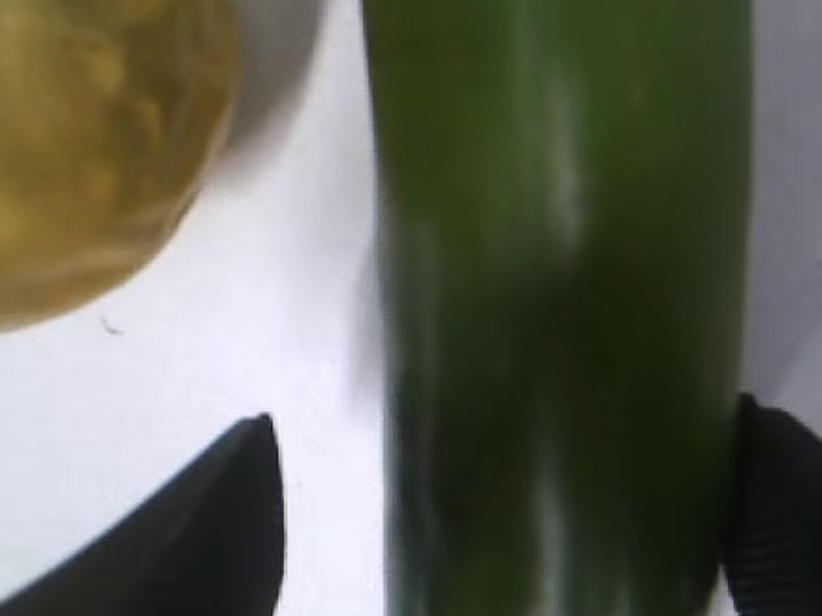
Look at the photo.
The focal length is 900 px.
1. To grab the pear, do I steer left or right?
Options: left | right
left
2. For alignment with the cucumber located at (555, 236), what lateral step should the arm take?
0.005 m right.
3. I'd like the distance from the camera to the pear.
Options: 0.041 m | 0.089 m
0.089 m
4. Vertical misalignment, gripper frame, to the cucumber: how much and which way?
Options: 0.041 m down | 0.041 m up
0.041 m up
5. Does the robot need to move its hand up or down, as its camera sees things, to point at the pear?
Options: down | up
up
